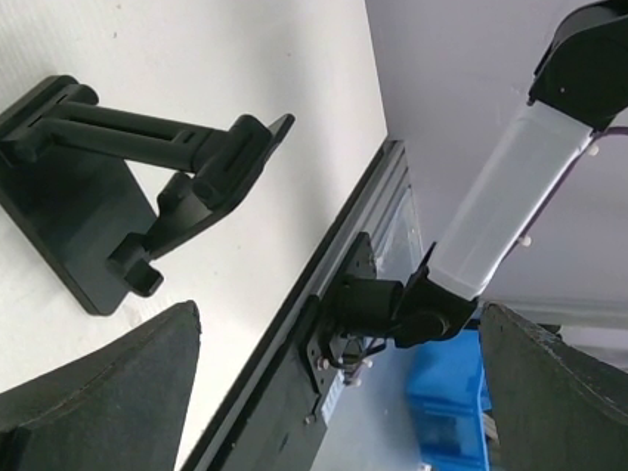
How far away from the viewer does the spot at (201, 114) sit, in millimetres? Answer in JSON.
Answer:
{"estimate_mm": 404}
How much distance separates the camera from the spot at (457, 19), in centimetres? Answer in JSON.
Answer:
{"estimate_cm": 70.6}
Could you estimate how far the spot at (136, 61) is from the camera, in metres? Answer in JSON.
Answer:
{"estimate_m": 0.346}
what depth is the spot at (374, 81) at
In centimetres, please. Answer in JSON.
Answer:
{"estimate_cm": 72.6}
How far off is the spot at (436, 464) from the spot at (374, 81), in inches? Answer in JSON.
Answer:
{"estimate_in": 25.4}
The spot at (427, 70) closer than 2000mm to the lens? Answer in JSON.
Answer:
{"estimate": true}
